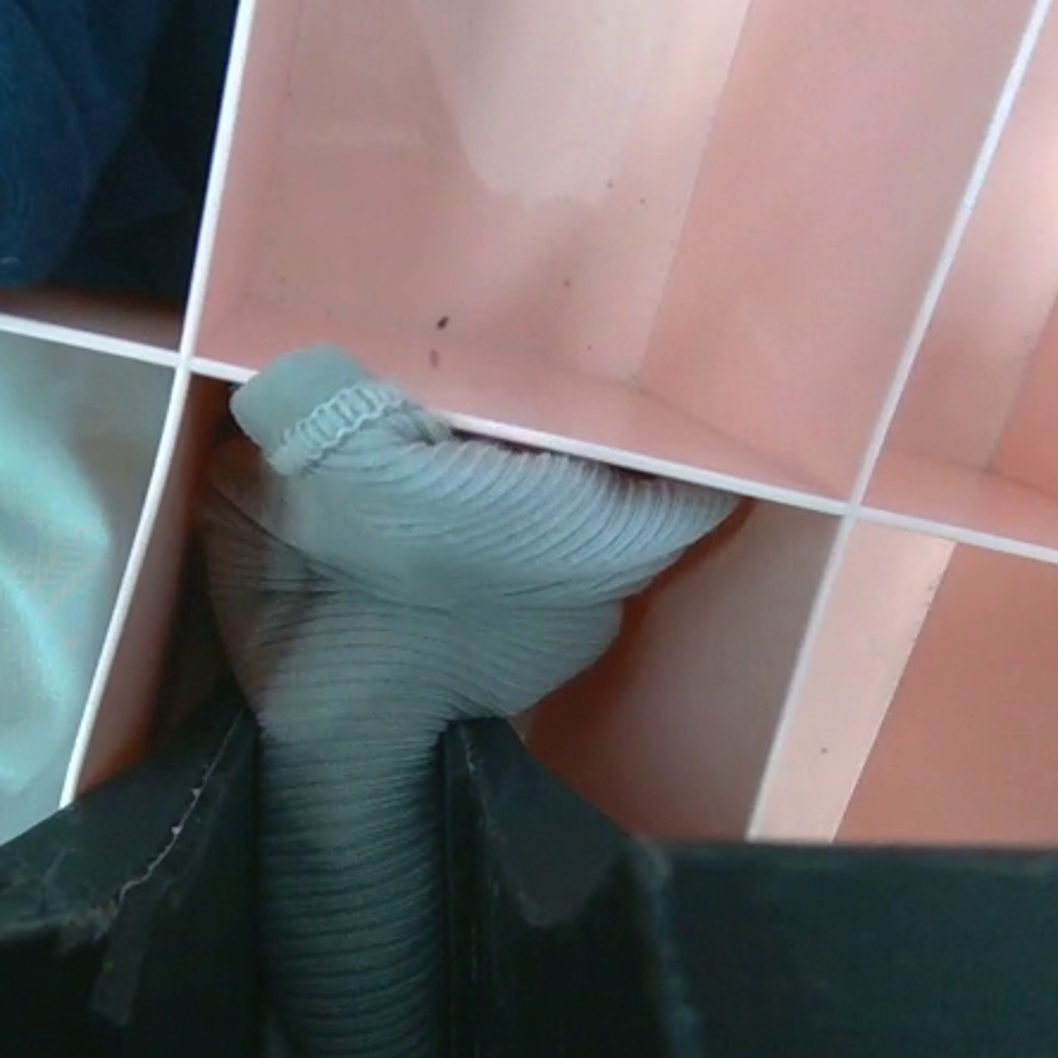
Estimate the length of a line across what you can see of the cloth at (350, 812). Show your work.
Physical span ~ 7.2 cm
Endpoints: (264, 1046), (487, 443)
Span in pixels = sqrt((487 - 264)**2 + (1046 - 443)**2) = 643 px
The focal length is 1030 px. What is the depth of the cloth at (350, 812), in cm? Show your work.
Distance from the camera = focal length * physical span / span in pixels = 1030 * 7.2 / 643 = 11.5 cm
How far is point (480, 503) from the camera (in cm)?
10.8
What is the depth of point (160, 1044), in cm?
7.4
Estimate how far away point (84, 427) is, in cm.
12.9
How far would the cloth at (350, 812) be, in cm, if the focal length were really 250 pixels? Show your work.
Distance from the camera = focal length * physical span / span in pixels = 250 * 7.2 / 643 = 2.8 cm
